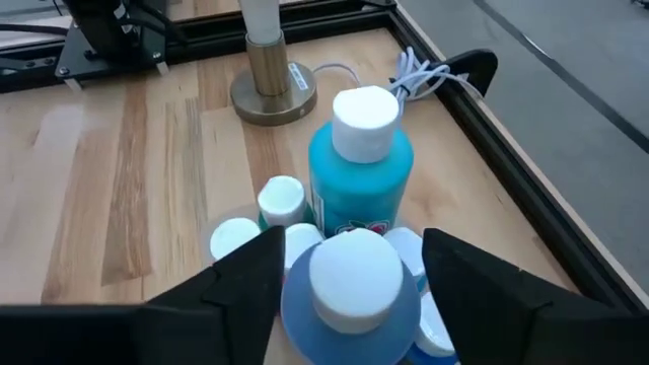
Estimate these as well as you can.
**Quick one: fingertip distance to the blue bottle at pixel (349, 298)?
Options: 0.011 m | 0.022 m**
0.022 m

